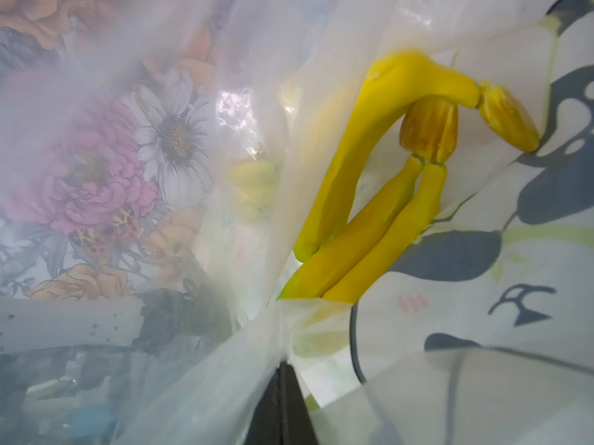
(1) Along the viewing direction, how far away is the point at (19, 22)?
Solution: 0.460 m.
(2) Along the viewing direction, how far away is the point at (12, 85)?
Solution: 0.468 m.
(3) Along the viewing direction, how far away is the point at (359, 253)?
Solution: 0.212 m.
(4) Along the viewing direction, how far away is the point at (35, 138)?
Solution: 0.499 m.
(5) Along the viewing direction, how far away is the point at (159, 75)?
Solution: 0.600 m.
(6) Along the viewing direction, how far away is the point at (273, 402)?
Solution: 0.070 m.
